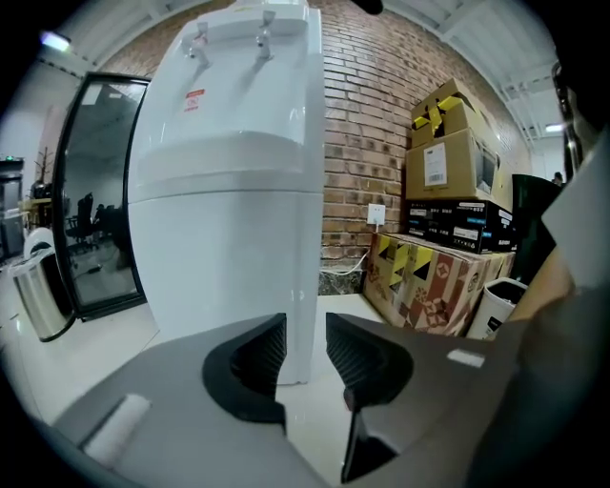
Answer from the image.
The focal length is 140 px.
### What's the depth of pixel (178, 234) in this frame, in cm? Answer in a sentence.
Pixel (178, 234) lies at roughly 15.5 cm from the camera.

### I'd like to know which is nearer the camera: pixel (314, 354) or pixel (285, 144). Answer in a sentence.
Between pixel (314, 354) and pixel (285, 144), the one more in the foreground is pixel (285, 144).

### Pixel (240, 201) — depth, in cm? Answer in a sentence.
From where the picture was taken, pixel (240, 201) is about 15.5 cm away.

